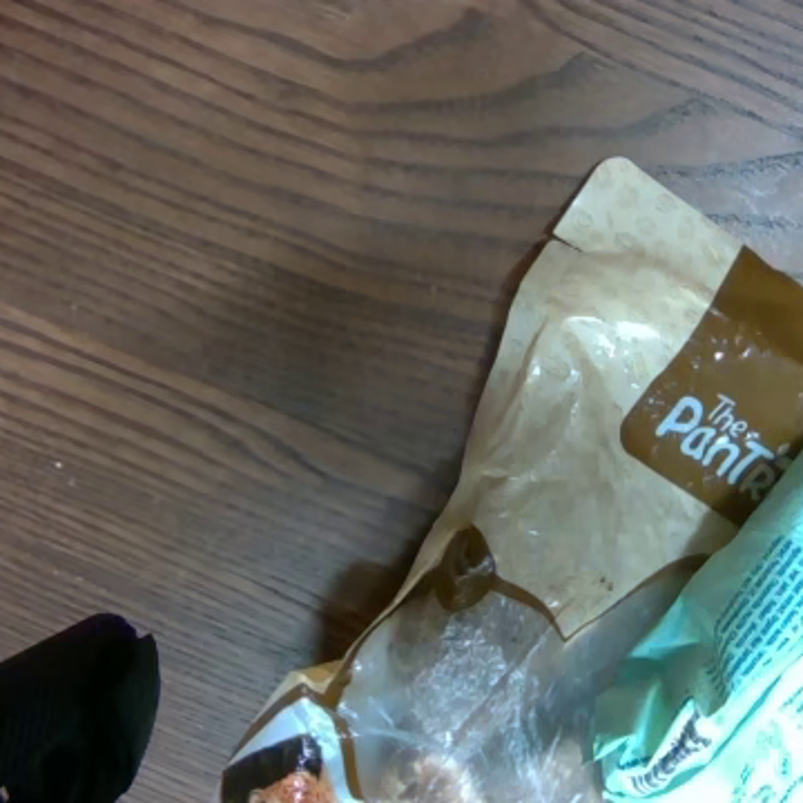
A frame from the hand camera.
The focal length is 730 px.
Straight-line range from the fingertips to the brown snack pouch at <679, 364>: 109 millimetres.
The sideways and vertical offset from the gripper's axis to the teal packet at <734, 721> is 59 millimetres right and 72 millimetres down.
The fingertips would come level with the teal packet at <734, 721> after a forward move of 50 millimetres.
